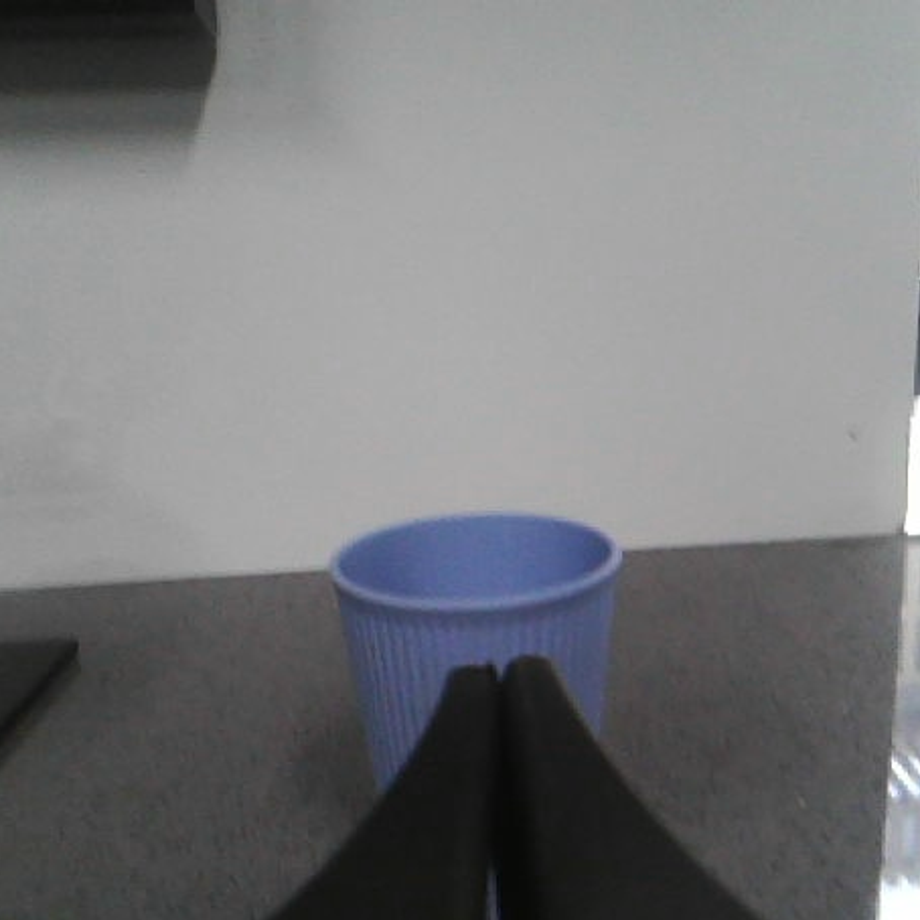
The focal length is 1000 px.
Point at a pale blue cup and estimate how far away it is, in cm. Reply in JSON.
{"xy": [475, 608], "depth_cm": 24.6}
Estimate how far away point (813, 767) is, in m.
0.370
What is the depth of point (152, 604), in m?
0.552
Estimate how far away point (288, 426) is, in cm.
57.6
